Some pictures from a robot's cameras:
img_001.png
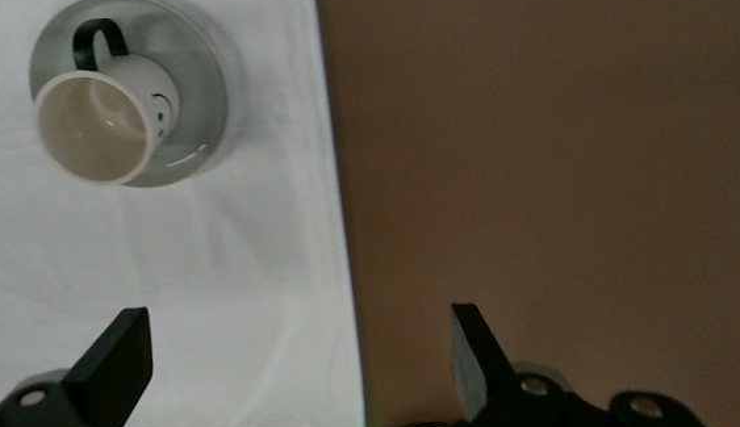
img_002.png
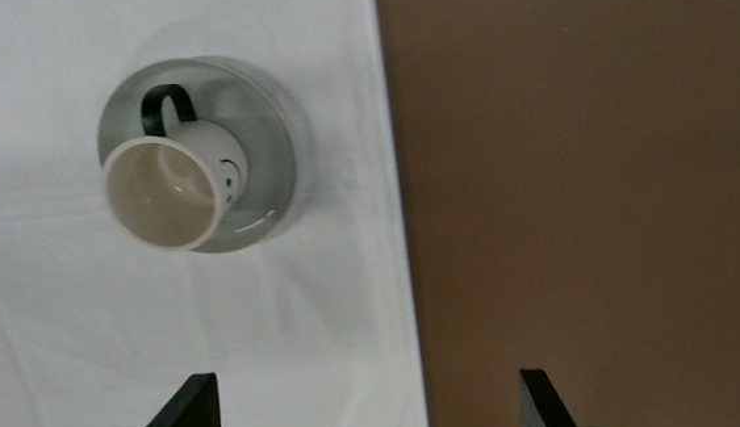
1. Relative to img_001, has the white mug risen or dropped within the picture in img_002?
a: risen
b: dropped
b
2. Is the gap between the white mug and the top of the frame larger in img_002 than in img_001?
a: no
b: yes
b
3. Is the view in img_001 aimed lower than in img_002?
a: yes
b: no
a
